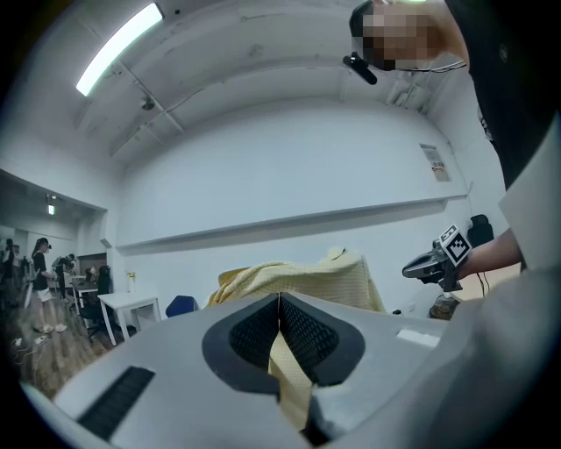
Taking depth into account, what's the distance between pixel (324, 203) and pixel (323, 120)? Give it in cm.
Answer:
102.1 centimetres
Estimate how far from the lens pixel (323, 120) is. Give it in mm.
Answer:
1225 millimetres
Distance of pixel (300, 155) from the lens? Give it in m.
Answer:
1.168 metres
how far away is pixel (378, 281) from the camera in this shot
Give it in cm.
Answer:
98.9 centimetres
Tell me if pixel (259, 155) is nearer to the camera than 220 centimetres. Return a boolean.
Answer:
True
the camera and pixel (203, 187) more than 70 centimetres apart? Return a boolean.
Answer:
True
